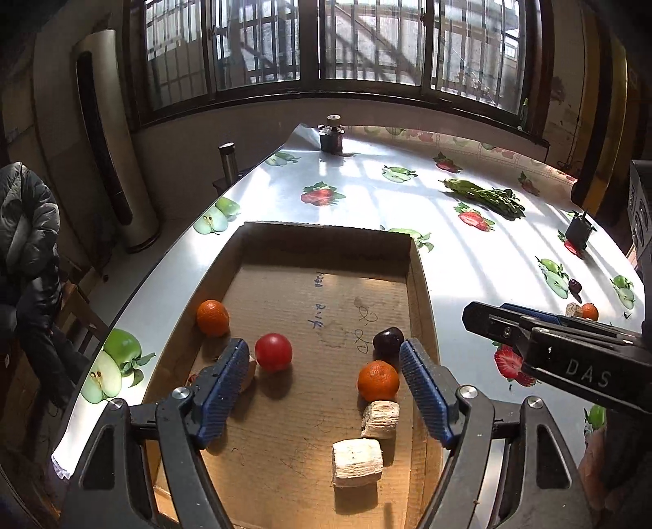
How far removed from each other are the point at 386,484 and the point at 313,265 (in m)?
0.228

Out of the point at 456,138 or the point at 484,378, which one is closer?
the point at 484,378

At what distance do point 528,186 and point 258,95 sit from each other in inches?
54.87

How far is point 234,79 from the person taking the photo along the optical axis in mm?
1113

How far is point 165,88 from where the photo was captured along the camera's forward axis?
1.183 metres

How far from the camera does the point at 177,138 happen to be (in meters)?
1.238

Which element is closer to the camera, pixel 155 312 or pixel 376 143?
pixel 155 312

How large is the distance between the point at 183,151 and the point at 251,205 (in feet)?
4.612

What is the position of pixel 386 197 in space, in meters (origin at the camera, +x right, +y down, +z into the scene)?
(0.103, -0.129, 0.400)

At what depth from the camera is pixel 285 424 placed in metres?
0.161

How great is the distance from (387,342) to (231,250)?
19.2cm

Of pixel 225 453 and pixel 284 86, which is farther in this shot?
pixel 284 86

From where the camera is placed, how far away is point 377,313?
23.4cm

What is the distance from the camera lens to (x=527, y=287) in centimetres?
25.2

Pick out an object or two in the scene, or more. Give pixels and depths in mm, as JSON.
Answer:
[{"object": "cardboard tray", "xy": [326, 230], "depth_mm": 275}]

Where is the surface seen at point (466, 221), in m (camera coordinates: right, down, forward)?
(0.230, -0.086, 0.355)

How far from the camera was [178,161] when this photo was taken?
135.7 centimetres

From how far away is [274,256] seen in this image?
29.3 cm
